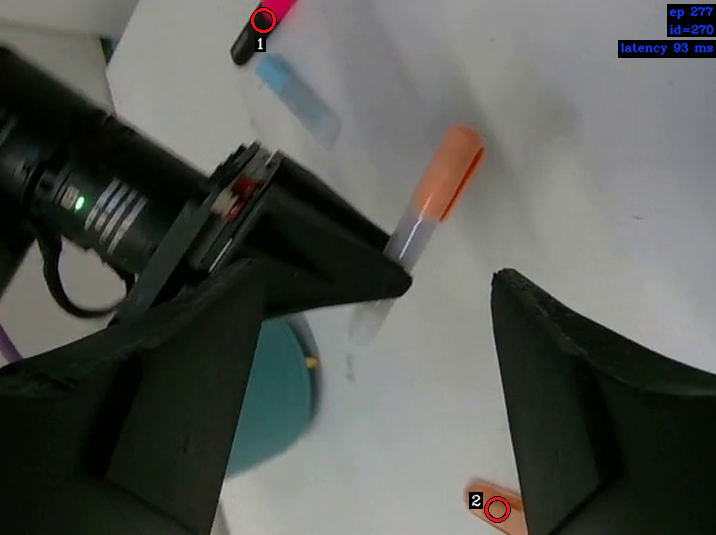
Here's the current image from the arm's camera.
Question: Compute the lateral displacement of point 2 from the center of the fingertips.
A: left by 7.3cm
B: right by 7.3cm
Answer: B

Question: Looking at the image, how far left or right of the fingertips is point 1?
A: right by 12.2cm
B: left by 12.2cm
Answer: B

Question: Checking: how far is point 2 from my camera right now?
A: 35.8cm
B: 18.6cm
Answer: A

